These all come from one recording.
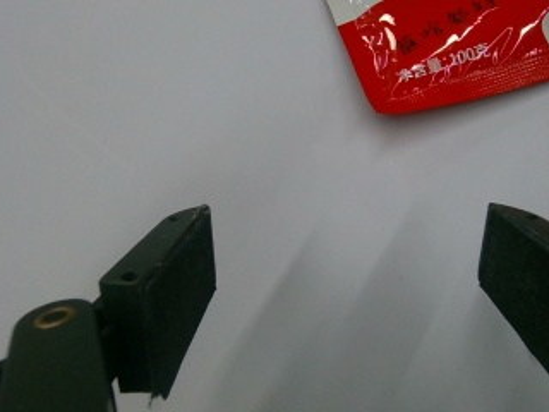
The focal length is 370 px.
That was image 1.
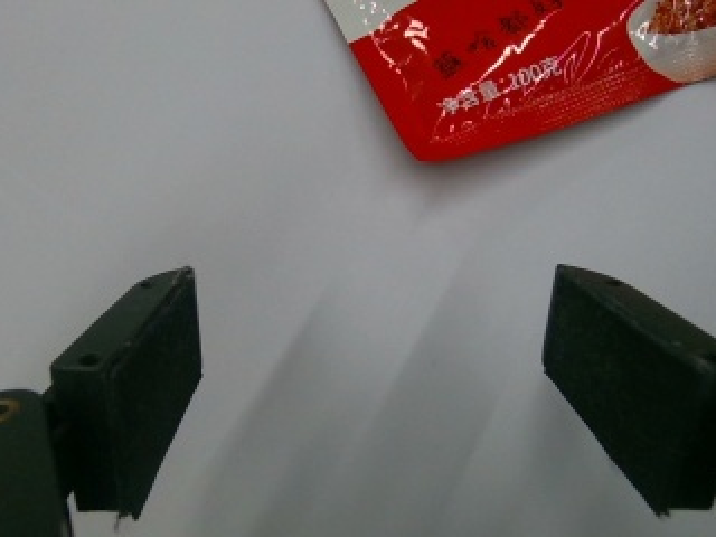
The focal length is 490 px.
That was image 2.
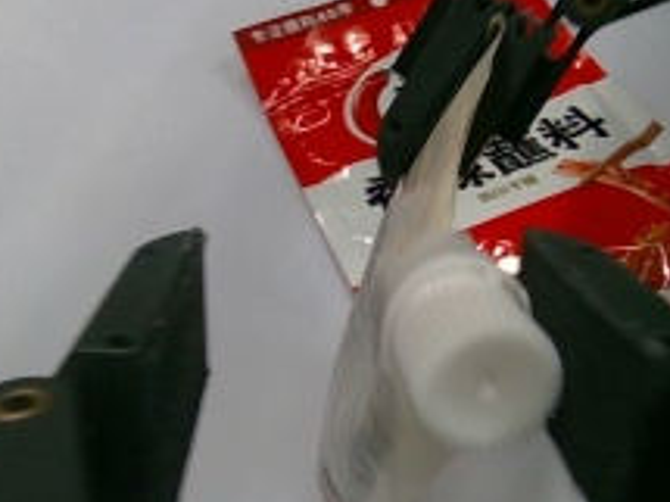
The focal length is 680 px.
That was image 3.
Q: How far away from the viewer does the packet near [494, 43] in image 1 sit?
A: 0.140 m
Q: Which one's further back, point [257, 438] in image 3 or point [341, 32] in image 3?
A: Point [341, 32] in image 3
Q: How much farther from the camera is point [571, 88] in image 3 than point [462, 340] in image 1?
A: 0.214 m
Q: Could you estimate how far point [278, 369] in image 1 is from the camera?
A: 0.121 m
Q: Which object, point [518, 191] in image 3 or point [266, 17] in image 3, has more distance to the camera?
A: Point [266, 17] in image 3
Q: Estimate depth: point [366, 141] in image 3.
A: 0.316 m
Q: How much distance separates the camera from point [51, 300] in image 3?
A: 0.287 m
